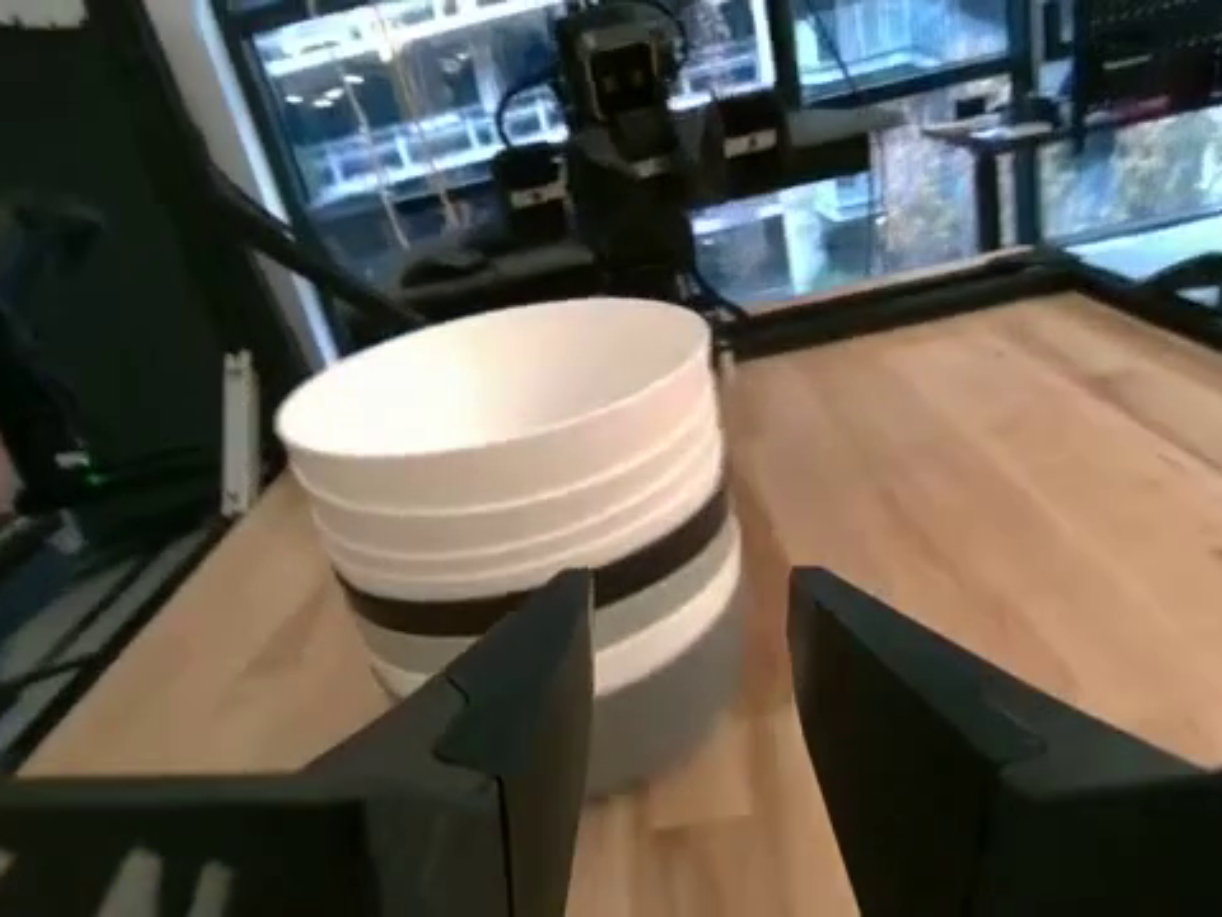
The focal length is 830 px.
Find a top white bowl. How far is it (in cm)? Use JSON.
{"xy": [502, 403], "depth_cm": 37.2}
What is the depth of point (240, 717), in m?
0.420
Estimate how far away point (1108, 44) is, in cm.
208.7
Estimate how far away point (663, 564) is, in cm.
26.9
